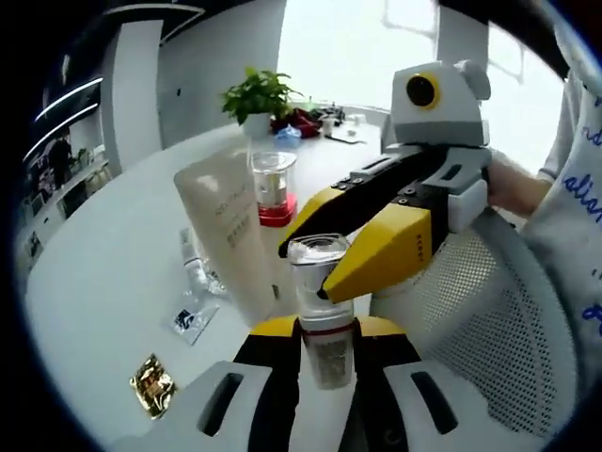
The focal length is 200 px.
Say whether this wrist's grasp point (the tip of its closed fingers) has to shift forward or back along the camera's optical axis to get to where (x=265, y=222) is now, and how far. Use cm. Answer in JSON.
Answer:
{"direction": "forward", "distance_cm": 2.4}

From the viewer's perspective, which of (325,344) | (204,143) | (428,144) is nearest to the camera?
(325,344)

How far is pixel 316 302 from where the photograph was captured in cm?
8.2

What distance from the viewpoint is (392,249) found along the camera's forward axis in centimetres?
6.6

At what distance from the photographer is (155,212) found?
346mm

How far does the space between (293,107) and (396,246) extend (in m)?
1.013

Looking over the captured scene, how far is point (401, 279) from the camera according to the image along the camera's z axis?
0.074 meters

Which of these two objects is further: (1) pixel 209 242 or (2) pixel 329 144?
(2) pixel 329 144

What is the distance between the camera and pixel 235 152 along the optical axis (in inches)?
3.80

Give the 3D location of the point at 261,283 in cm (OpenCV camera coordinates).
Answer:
(-4.6, 3.9, 14.4)

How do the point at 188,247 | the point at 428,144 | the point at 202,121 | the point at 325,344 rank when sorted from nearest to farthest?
the point at 325,344, the point at 428,144, the point at 188,247, the point at 202,121

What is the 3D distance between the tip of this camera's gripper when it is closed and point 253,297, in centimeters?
5.1

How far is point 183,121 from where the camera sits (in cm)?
211.4

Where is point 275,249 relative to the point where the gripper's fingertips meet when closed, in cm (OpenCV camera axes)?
(-3.1, -3.8, 2.1)

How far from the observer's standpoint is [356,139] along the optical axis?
0.929 metres

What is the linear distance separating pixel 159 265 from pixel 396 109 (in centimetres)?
36.8

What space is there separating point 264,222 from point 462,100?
0.166m

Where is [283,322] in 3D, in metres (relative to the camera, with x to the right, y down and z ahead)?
(-0.020, 0.047, 0.096)

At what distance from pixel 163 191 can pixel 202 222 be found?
1.732 feet

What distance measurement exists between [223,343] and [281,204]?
0.535 ft

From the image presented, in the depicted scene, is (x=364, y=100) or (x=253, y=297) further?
(x=364, y=100)

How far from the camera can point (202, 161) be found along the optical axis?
0.074 meters

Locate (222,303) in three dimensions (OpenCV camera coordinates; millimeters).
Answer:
(-121, 87, 213)

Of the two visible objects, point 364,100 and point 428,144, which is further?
point 364,100

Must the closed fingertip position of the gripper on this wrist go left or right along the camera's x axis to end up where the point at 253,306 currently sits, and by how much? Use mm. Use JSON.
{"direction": "left", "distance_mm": 51}

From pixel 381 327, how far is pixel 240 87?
1019 mm

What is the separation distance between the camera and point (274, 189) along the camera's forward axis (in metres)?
0.141
